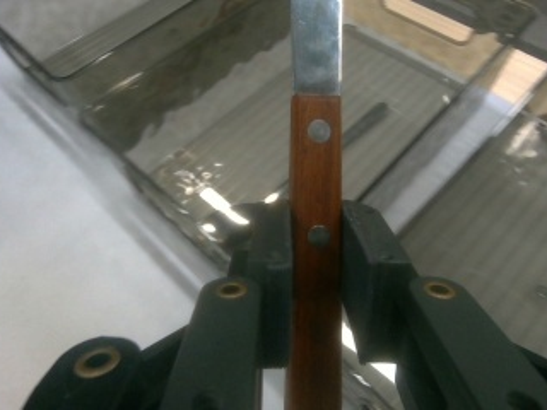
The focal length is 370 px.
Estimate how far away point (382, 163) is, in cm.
27.7
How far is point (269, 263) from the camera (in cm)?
6.6
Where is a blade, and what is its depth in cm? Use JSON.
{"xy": [310, 52], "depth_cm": 9.2}
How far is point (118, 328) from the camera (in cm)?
22.4
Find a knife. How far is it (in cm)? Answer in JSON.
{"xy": [315, 163], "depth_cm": 8.8}
